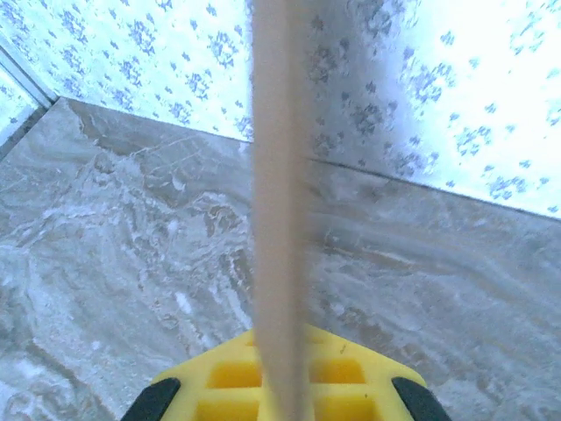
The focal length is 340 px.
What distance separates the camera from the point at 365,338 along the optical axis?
0.375 metres

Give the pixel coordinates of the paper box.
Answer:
(279, 219)

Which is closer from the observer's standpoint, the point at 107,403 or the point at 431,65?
the point at 431,65

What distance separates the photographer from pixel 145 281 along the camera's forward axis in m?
0.441

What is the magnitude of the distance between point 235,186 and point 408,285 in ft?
0.873

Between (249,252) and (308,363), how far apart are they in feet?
1.232

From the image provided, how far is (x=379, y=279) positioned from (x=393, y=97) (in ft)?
0.674

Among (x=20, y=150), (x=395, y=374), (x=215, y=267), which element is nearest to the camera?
(x=395, y=374)

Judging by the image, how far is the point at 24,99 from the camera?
0.627 meters

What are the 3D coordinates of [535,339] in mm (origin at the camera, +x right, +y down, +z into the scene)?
(264, 134, 353)

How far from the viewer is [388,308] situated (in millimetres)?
387

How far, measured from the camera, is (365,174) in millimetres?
478

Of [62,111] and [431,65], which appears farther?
[62,111]

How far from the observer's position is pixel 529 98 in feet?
0.995

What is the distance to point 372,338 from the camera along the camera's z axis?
374 millimetres

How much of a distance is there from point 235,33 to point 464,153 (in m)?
0.286

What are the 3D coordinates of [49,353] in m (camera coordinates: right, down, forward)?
(-0.282, 0.172, 0.411)

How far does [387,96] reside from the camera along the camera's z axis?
361 millimetres
